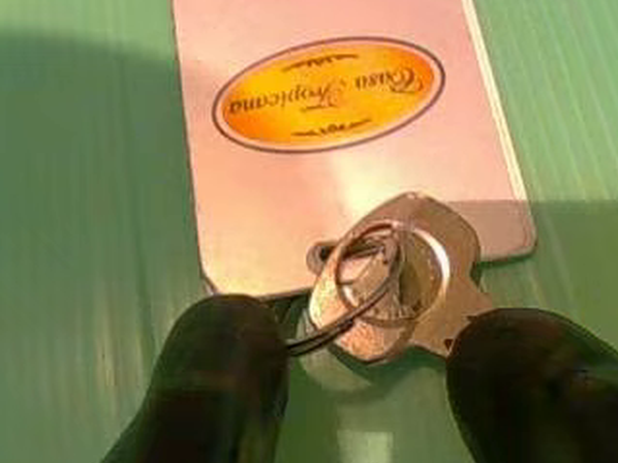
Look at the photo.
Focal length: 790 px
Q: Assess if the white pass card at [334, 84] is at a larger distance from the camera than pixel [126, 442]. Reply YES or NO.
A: YES
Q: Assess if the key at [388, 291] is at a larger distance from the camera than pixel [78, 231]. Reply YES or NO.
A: NO
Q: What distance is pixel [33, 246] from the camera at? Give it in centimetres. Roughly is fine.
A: ~13 cm
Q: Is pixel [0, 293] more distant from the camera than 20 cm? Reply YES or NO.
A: NO
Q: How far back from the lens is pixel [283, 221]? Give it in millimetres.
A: ~118 mm
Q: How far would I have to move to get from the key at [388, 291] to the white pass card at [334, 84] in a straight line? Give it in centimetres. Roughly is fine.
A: ~4 cm
